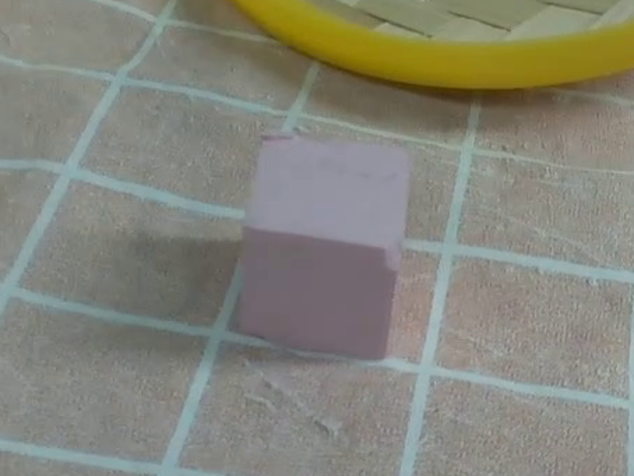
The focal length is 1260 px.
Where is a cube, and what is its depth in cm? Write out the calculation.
Pixel: (324, 224)
Edge pixels: (308, 350), (335, 140)
Apparent size = sqrt((335 - 308)^2 + (350 - 140)^2) = 212 px
Physical size: about 4.7 cm
Depth = focal length * physical size / apparent size = 1260 * 4.7 / 212 = 27.9 cm
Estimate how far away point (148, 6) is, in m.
0.377
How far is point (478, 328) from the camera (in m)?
0.296
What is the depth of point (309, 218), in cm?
26.6
